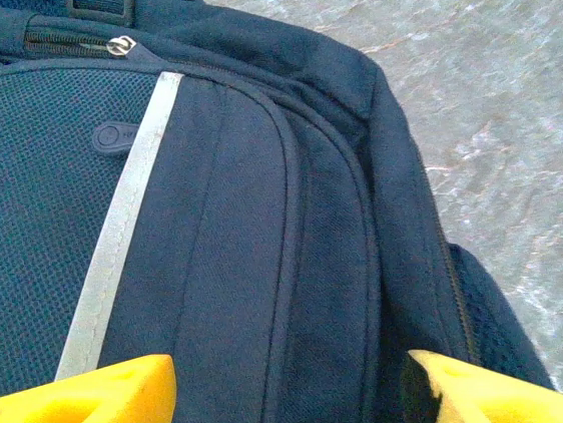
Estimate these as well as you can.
**Question:** How far must the jaws travel forward to reach the level of the black strap buckle at (89, 2) (cm)? Number only.
**Answer:** 15.3

**Question:** Still short of the backpack at (262, 245) after the jaws advance 2 cm straight ahead?
**Answer:** Yes.

**Question:** The gripper should point straight at the black strap buckle at (89, 2). How far must it move in each in-plane direction (cm)?
**Answer:** left by 9.8, up by 8.8

**Question:** Give me the in-plane correction for aiming the gripper at the backpack at (262, 245). Report lengths in cm.
**Answer:** left by 0.7, up by 1.3

